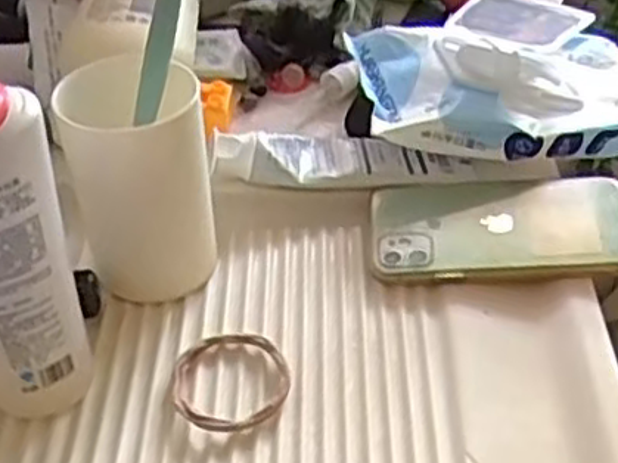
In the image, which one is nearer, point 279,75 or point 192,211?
point 192,211

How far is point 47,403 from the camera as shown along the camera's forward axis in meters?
0.45

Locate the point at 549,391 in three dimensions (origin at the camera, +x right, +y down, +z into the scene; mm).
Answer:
(120, 80, 454)

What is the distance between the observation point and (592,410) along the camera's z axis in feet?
1.44

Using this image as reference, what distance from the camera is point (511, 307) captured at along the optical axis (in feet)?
1.64

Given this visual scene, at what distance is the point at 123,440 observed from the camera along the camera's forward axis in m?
0.44

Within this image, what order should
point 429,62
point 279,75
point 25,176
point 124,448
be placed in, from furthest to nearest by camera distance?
point 279,75
point 429,62
point 124,448
point 25,176

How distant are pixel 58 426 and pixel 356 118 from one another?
0.26m

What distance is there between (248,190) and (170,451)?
18.2 centimetres

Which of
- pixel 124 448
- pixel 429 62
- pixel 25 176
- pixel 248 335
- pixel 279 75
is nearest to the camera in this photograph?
pixel 25 176

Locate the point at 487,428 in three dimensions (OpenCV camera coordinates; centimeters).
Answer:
(8.6, 9.5, 44.1)

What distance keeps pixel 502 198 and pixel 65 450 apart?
293 mm

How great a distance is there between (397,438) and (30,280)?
7.10 inches

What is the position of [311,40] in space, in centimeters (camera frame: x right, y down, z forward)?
(0.2, -13.7, 67.0)

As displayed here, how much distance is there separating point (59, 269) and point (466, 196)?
0.26 m

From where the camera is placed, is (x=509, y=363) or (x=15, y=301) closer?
(x=15, y=301)

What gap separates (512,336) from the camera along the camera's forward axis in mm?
486

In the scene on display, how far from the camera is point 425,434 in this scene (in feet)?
1.43

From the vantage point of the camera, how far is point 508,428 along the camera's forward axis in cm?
44.1

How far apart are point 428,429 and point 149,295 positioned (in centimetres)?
16.9

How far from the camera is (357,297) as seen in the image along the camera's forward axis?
1.656ft

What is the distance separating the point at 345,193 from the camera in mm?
563

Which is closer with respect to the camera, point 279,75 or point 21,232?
point 21,232
